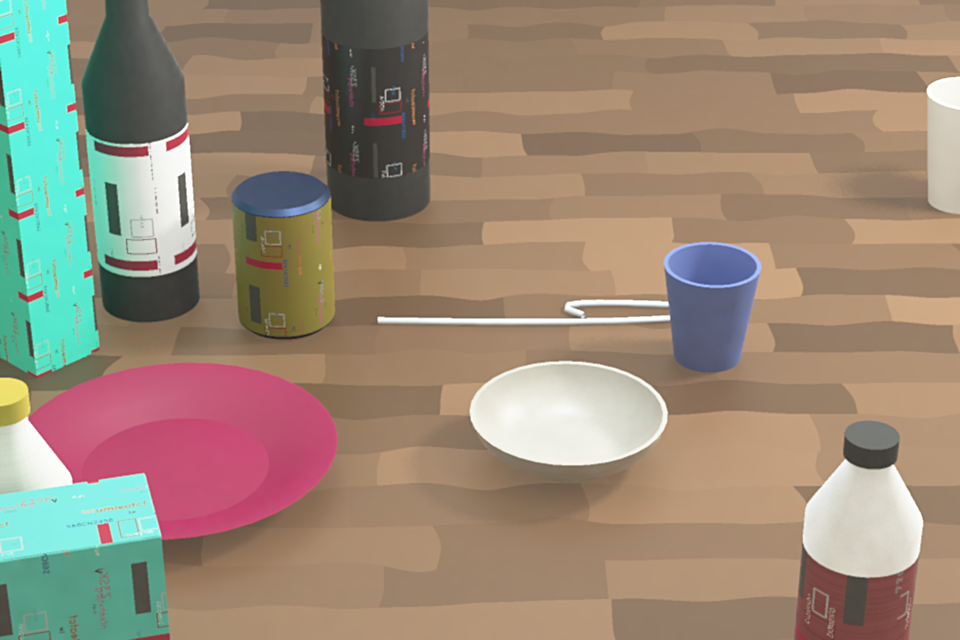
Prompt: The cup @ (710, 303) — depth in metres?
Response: 1.57 m

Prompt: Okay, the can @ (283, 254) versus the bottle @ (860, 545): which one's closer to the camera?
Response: the bottle

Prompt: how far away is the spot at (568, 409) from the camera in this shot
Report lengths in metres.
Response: 1.55 m

